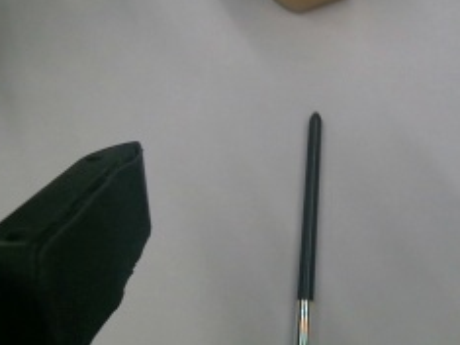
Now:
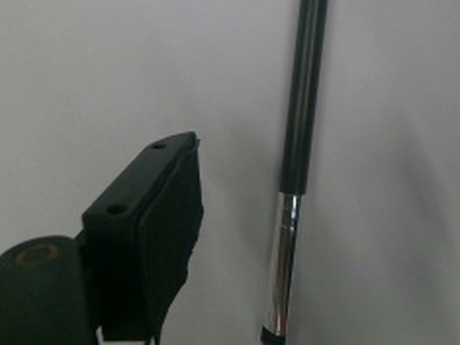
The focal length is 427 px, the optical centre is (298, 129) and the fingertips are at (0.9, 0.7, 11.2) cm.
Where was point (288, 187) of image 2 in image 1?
[302, 294]
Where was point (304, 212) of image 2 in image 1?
[314, 316]
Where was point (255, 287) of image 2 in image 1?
out of view
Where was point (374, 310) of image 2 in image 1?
out of view
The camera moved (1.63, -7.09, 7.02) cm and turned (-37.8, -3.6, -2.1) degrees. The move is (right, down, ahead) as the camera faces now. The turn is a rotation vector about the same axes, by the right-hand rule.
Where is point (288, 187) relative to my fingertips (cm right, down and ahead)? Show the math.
Same point in image 1: (302, 294)
Lens distortion: small
Corrected for the turn = (302, 294) rotated by (37.8, 3.6, 2.1) degrees = (329, 2)
Disparity in y = 2 - 187 = -185 px
Pixels from centre = 2 - 129 = -127 px
Depth = (focal length × move down - pixels from centre × move ahead) / disparity = (427 × (-7.09) - (-127) × 7.02) / (-185) = (-3027.43 - (-891.54)) / (-185) = -2135.89 / (-185) = 11.5 cm
Right of the camera = (x - centre x) × depth / focal length = (288 - 298) × 11.5 / 427 = -0.3 cm
Down from the camera = (y - centre y) × depth / focal length = (187 - 129) × 11.5 / 427 = 1.6 cm
From the fingertips = (right, down, depth) - fingertips = (-0.3, 1.6, 11.5) - (0.9, 0.7, 11.2) = (-1.2, 0.9, 0.3) cm
Between the fingers? yes
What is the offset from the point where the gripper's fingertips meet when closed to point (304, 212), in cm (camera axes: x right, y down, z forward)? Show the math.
Same point in image 1: (314, 316)
Lens distortion: small
Corrected for the turn = (314, 316) rotated by (37.8, 3.6, 2.1) degrees = (339, 22)
Disparity in y = 22 - 212 = -190 px
Pixels from centre = 22 - 129 = -107 px
Depth = (focal length × move down - pixels from centre × move ahead) / disparity = (427 × (-7.09) - (-107) × 7.02) / (-190) = (-3027.43 - (-751.14)) / (-190) = -2276.29 / (-190) = 12.0 cm
Right of the camera = (x - centre x) × depth / focal length = (304 - 298) × 12.0 / 427 = 0.2 cm
Down from the camera = (y - centre y) × depth / focal length = (212 - 129) × 12.0 / 427 = 2.3 cm
From the fingertips = (right, down, depth) - fingertips = (0.2, 2.3, 12.0) - (0.9, 0.7, 11.2) = (-0.7, 1.6, 0.8) cm
Between the fingers? no
